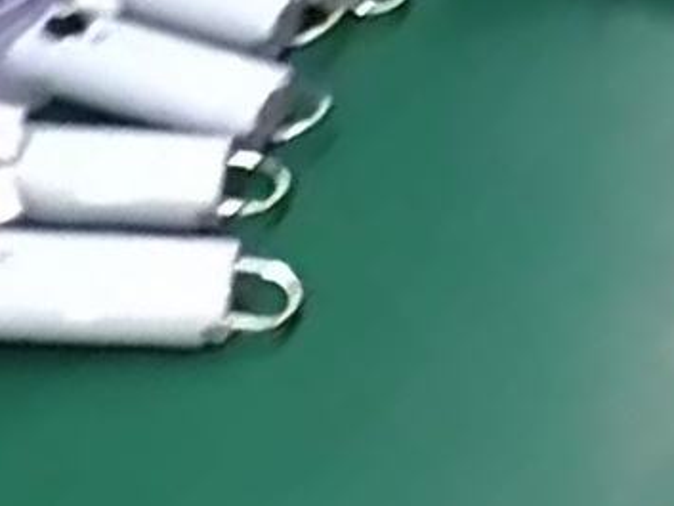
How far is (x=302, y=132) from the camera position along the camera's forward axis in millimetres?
611

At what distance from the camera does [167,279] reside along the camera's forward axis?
21.31 inches

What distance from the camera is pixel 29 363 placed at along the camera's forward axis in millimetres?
543

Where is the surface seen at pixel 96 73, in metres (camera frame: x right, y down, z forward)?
(-0.104, -0.079, 0.642)

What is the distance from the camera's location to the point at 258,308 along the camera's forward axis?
546 millimetres

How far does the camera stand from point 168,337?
53.8 cm

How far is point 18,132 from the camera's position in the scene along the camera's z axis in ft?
1.92

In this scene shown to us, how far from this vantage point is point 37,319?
54.3 cm

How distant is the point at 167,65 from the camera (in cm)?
64.0

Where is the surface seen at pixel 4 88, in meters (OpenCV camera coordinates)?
(-0.144, -0.072, 0.649)

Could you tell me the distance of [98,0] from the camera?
654mm

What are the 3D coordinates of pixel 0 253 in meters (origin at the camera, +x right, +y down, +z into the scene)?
(-0.122, 0.000, 0.543)

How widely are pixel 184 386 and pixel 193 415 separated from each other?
1.5 centimetres
